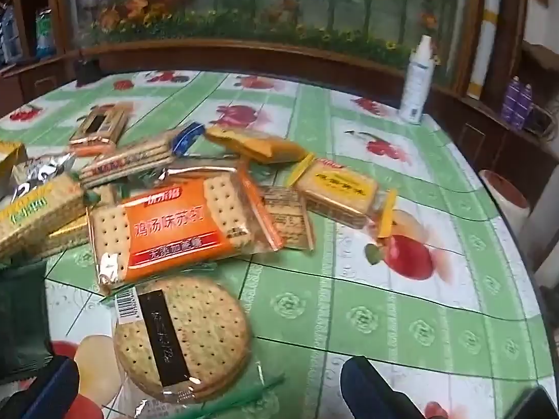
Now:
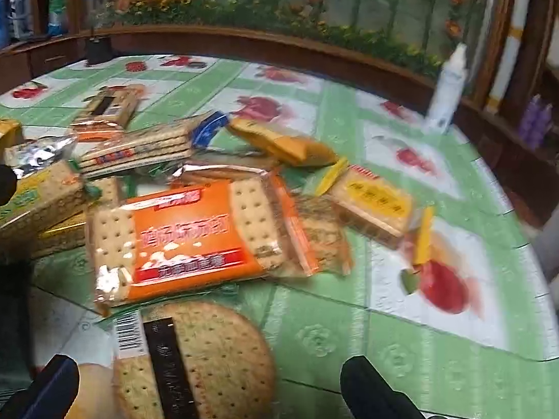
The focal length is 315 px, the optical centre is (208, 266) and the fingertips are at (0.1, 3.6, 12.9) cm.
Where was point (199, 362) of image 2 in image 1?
[185, 322]
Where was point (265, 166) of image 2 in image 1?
[237, 165]
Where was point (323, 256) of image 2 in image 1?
[288, 236]
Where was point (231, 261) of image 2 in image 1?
[207, 242]
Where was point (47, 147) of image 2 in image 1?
[50, 163]
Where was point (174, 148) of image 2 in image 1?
[158, 156]
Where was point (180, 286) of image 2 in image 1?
[167, 266]
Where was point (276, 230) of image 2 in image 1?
[244, 215]
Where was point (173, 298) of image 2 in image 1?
[162, 276]
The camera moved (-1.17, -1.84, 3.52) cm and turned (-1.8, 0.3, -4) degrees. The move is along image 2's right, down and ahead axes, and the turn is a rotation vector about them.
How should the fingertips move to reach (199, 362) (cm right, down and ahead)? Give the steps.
In image 1: (185, 322)
Lens distortion: small
Without the rotation = (185, 322) rotated by (1.8, -0.3, 4) degrees = (180, 310)
Parallax in y = 310 − 362 = -52 px
Pixels from centre = 310 − 266 = 44 px
Depth = (focal length × move down − pixels from centre × move ahead) / parallax = (315 × (-1.84) − 44 × 3.52) / (-52) = (-579.6 − 154.88) / (-52) = -734.48 / (-52) = 14.1 cm
Right of the camera ≈ -0.4 cm
Down from the camera ≈ 4.5 cm
From the fingertips = (right, down, depth) − fingertips = (-0.4, 4.5, 14.1) − (0.1, 3.6, 12.9) = (-0.5, 0.9, 1.2) cm
If I closed now, would that point be between the fingertips? maybe
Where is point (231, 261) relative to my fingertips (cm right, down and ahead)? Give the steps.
In image 1: (207, 242)
Lens distortion: small
Without the rotation = (207, 242) rotated by (1.8, -0.3, 4) degrees = (207, 232)
Parallax in y = 232 − 261 = -29 px
Pixels from centre = 232 − 266 = -34 px
Depth = (focal length × move down − pixels from centre × move ahead) / parallax = (315 × (-1.84) − (-34) × 3.52) / (-29) = (-579.6 − (-119.68)) / (-29) = -459.92 / (-29) = 15.9 cm
Right of the camera = (x − centre x) × depth / focal length = (231 − 208) × 15.9 / 315 = 1.2 cm
Down from the camera = (y − centre y) × depth / focal length = (261 − 266) × 15.9 / 315 = -0.3 cm
From the fingertips = (right, down, depth) − fingertips = (1.2, -0.3, 15.9) − (0.1, 3.6, 12.9) = (1.1, -3.9, 3.0) cm
If I closed now, would that point be between the fingertips? no
